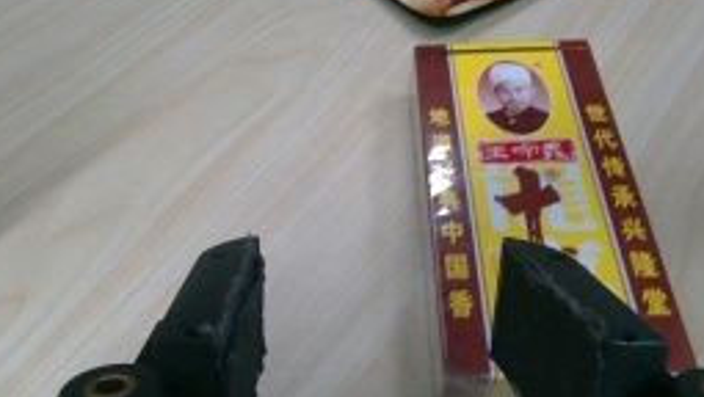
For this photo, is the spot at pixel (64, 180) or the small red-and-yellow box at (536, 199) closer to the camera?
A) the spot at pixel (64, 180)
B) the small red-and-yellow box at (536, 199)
B) the small red-and-yellow box at (536, 199)
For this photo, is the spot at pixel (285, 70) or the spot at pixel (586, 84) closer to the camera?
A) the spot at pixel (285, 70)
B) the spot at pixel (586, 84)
B) the spot at pixel (586, 84)
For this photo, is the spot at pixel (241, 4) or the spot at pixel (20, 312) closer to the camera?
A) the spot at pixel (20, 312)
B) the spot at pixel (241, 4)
A) the spot at pixel (20, 312)
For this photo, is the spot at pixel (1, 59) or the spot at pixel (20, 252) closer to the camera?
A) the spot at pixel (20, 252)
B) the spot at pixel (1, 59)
A) the spot at pixel (20, 252)
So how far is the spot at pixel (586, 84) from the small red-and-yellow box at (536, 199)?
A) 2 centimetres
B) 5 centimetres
B) 5 centimetres
